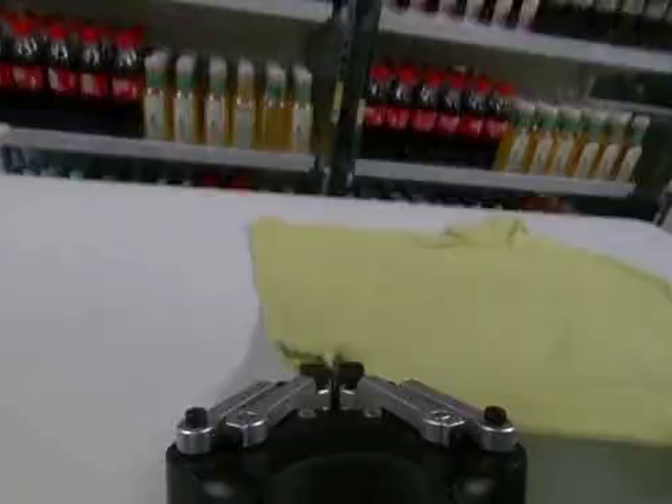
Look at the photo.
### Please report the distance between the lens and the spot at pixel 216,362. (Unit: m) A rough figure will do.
0.34 meters.

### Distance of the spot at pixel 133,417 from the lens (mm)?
Roughly 277 millimeters from the viewpoint.

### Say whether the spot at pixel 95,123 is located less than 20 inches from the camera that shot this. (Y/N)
N

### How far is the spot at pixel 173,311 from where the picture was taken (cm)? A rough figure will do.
It's about 39 centimeters away.

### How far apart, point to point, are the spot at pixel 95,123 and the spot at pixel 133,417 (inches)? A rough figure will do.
I get 40 inches.

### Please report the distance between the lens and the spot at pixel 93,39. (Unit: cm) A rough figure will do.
I'd say 101 centimeters.

